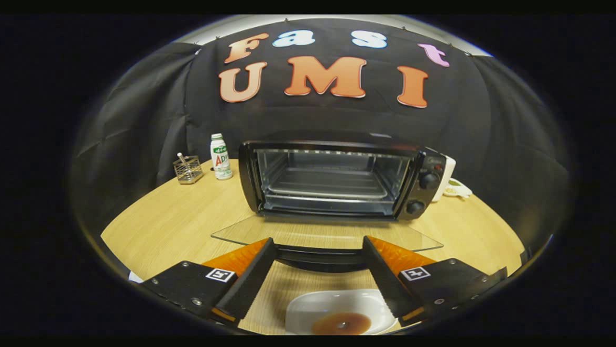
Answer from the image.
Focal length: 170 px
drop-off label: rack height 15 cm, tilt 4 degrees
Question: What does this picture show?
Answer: It shows a fisheye view of a gripper in front of an open toaster oven on a wooden table, with a white dish between its jaws.

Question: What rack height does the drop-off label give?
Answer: The label gives a rack height of 15 cm.

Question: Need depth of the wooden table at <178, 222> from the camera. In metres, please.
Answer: 0.301

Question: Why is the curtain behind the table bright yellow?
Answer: The curtain is actually black, not yellow.

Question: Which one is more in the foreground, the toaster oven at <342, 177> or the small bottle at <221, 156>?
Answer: toaster oven

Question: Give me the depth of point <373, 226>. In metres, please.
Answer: 0.318

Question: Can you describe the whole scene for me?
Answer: A black toaster oven with its glass door open sits on a light wooden table, with a small white and green bottle and a little wire holder to its left. In front, a white dish with something brown on it lies between the two orange and black jaws of a gripper. Behind the table hangs a black curtain with colourful letters on it.

